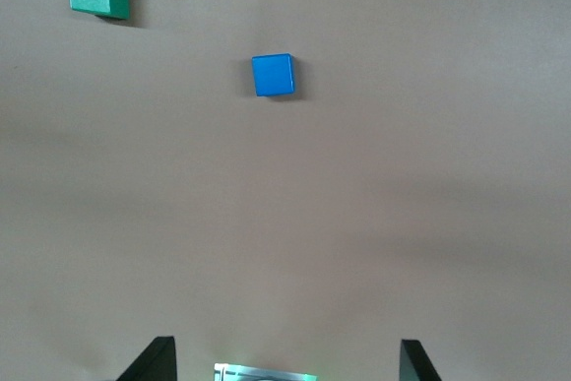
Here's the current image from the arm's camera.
- How far is the blue cube located at (272, 69) from the end of the gripper fingers? Reply in plain English.
- From the end effector fingertips to the blue cube located at (272, 69) it is 40.1 centimeters.
